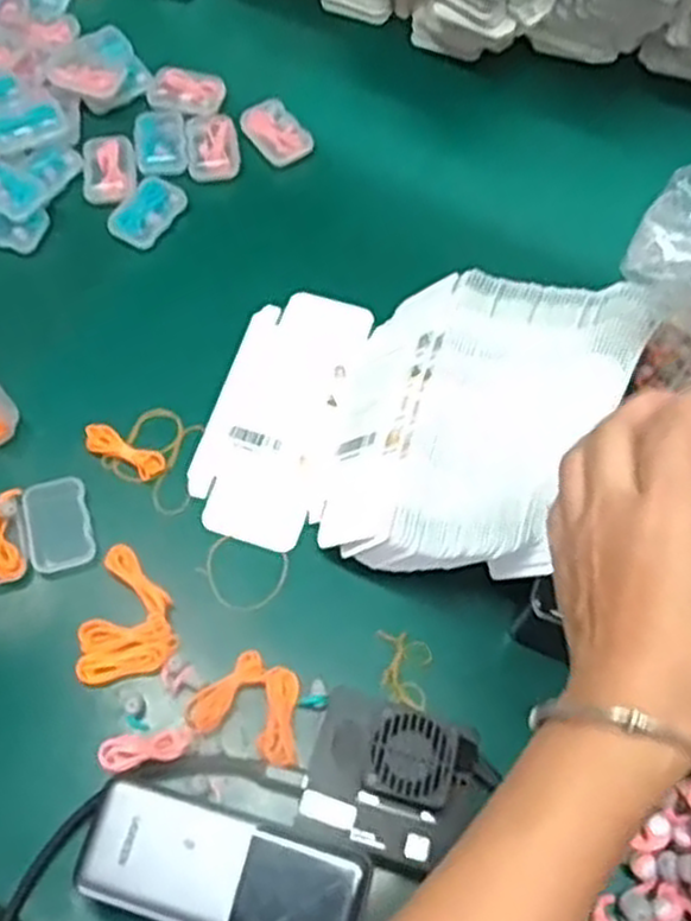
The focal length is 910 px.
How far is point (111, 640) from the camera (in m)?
0.506
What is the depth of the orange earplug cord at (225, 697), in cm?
48.5
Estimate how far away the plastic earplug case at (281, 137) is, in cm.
68.3
